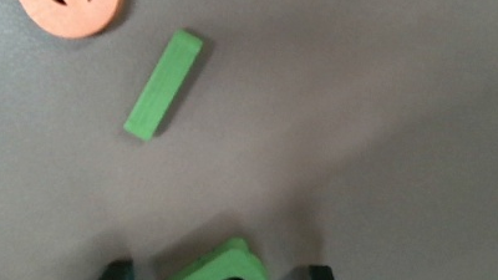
1. What's your best estimate of how long the green bar at (182,50) is?
1. 55 mm
2. 32 mm
3. 95 mm
2
